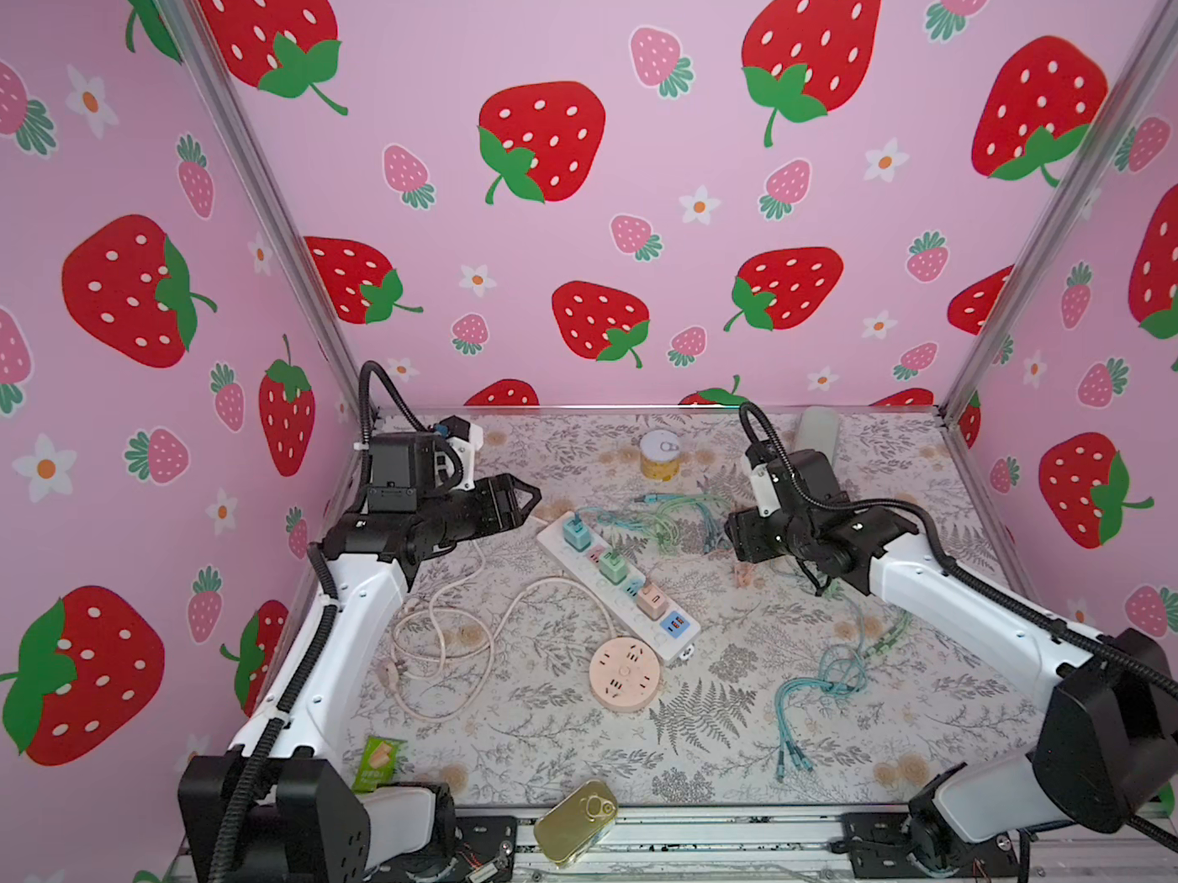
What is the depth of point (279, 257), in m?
0.971
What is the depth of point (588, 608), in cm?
96.6
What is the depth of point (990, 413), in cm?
118.2
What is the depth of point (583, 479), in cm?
113.9
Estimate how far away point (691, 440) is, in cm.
119.6
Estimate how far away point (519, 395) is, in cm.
124.9
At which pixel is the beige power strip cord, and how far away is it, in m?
(484, 687), 0.889 m
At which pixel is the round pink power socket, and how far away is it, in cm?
(625, 673), 87.3 cm
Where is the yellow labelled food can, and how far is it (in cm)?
(659, 450), 110.5 cm
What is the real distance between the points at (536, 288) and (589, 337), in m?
0.136
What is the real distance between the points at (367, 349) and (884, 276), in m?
0.947
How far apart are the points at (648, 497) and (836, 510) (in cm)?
46.3
